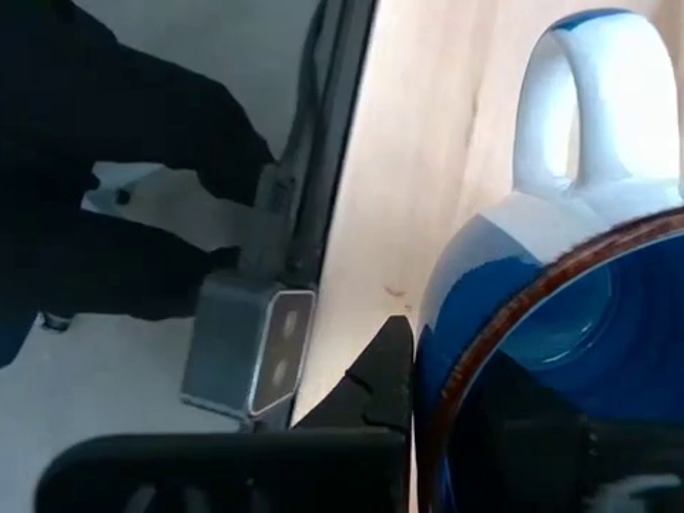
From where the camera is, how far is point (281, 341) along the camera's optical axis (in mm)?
164

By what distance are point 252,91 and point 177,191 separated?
27.5 cm

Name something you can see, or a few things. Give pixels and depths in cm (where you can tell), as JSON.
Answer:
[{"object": "blue mug", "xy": [584, 355], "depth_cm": 12.4}, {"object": "white handle", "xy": [599, 106]}]

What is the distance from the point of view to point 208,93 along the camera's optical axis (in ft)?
1.897

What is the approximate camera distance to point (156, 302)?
58.9cm

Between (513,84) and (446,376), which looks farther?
(513,84)

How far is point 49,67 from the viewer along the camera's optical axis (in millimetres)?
470

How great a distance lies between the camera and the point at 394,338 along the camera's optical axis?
0.294ft

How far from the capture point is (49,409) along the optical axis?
1125 millimetres

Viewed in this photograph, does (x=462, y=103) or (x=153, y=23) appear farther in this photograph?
(x=153, y=23)

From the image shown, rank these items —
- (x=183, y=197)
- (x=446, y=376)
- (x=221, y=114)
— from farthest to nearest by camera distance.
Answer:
(x=183, y=197) > (x=221, y=114) > (x=446, y=376)

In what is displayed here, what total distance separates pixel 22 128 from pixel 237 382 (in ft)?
1.465

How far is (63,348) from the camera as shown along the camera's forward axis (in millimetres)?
1126

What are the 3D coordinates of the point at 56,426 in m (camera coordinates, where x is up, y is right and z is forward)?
(-0.396, -0.660, 1.119)

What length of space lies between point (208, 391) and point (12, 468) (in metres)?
1.307

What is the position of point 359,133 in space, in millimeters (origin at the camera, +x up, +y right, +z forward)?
(54, 8, 202)

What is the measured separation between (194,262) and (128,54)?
0.256 meters

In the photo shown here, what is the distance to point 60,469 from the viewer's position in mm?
37
